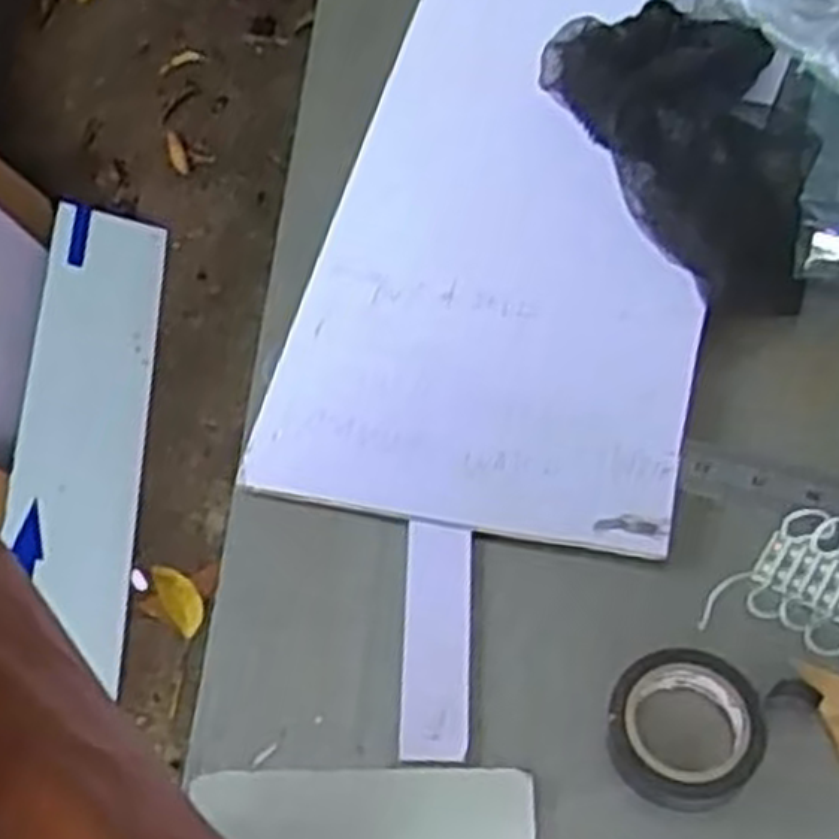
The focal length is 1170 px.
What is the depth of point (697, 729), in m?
0.46
